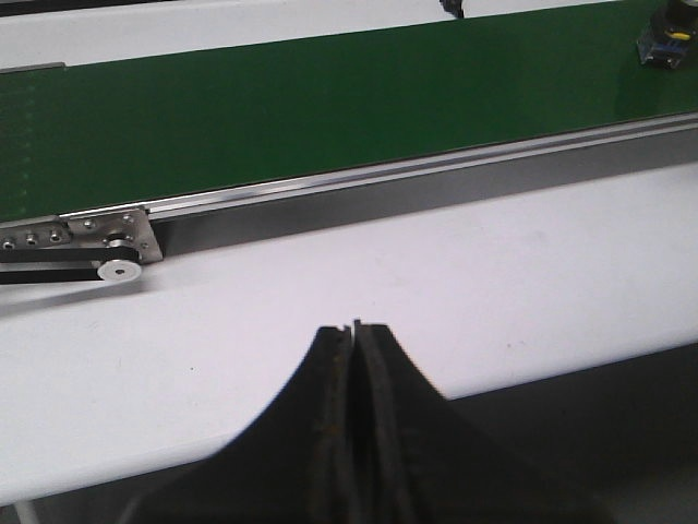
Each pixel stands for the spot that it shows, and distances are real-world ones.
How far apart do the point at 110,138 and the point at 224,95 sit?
0.090 metres

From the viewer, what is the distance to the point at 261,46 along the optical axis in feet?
1.485

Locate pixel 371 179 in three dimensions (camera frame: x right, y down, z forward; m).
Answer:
(0.016, -0.043, 0.400)

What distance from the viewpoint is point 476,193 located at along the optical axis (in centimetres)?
46.7

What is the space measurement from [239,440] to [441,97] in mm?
394

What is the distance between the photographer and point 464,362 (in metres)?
0.381

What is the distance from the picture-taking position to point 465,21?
484 millimetres

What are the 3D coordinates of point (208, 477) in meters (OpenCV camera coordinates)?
(-0.016, 0.027, 0.061)

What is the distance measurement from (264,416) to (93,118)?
0.384 meters

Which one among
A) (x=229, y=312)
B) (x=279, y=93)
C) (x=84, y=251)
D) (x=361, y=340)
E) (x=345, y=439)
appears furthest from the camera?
(x=279, y=93)

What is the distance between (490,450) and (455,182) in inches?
16.44

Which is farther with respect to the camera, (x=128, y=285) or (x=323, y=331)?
(x=128, y=285)

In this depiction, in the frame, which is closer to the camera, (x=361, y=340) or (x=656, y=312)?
(x=361, y=340)

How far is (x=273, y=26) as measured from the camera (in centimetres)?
57.7

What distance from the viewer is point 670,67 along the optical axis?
45.8 cm

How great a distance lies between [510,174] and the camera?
48.0 centimetres

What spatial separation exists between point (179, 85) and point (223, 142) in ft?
0.233

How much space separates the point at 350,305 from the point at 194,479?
0.343m

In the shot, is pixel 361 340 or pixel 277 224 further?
pixel 277 224

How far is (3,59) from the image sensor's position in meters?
0.527

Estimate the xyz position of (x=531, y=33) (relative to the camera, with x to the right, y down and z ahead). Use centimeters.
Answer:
(16.1, -18.1, 47.8)

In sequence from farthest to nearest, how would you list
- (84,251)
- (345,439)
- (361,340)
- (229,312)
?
(229,312)
(84,251)
(361,340)
(345,439)

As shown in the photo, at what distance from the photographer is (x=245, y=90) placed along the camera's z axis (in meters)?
0.424
